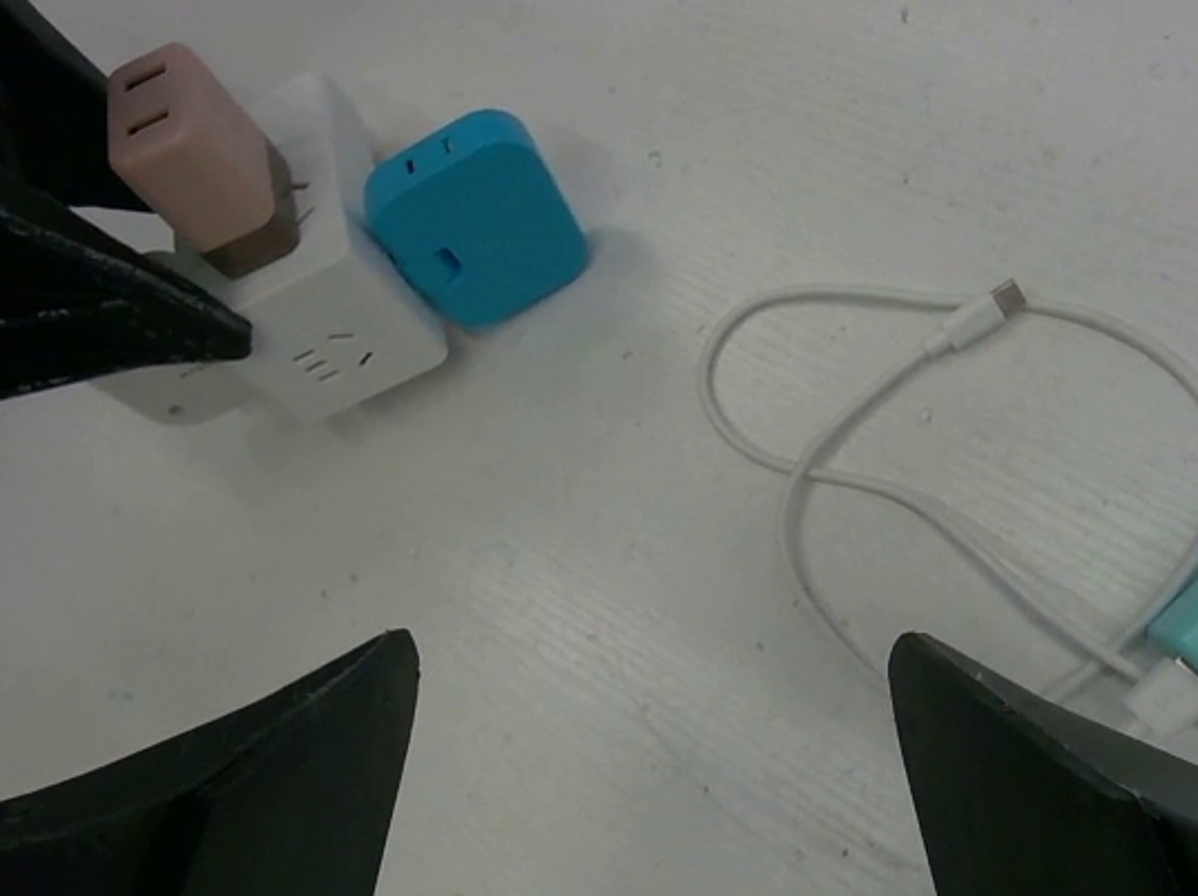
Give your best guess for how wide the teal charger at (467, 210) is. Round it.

2 in

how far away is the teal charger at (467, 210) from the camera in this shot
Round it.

10 in

